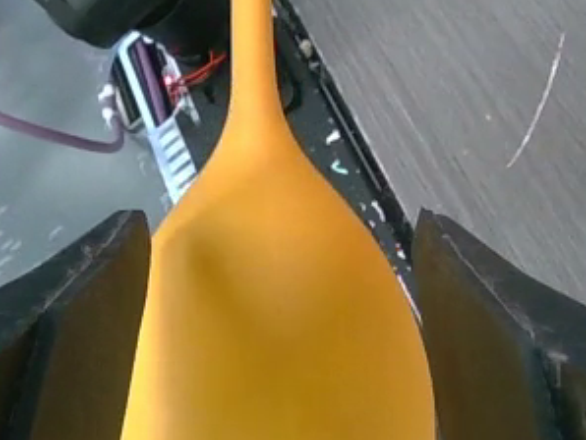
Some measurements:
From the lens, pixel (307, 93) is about 0.492 metres away.
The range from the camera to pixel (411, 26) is 0.462 metres.
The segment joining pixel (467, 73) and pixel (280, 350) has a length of 0.327 metres.
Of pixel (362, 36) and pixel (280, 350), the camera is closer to pixel (280, 350).
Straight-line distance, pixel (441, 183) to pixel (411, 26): 0.102 metres.
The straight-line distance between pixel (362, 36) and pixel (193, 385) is 0.370 metres.
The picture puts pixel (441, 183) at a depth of 0.434 metres.
